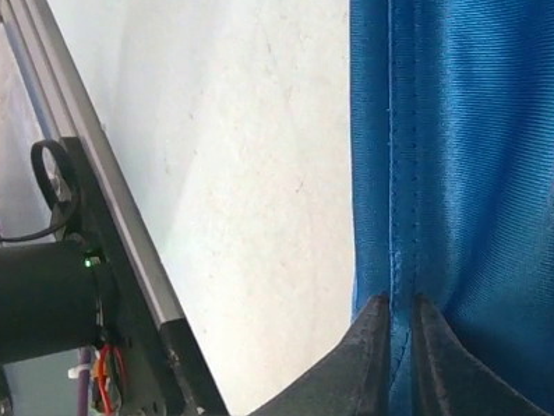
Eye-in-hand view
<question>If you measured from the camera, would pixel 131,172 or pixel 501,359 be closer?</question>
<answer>Pixel 501,359 sits closer.</answer>
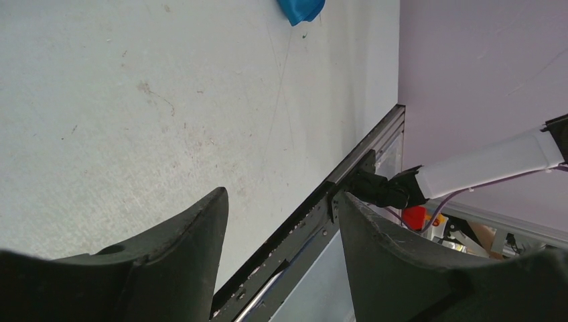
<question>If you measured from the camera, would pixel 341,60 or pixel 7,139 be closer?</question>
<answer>Pixel 7,139 sits closer.</answer>
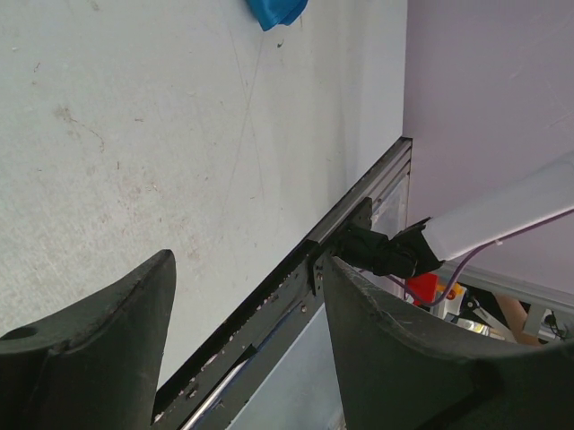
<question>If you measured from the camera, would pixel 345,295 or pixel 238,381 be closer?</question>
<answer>Pixel 345,295 sits closer.</answer>
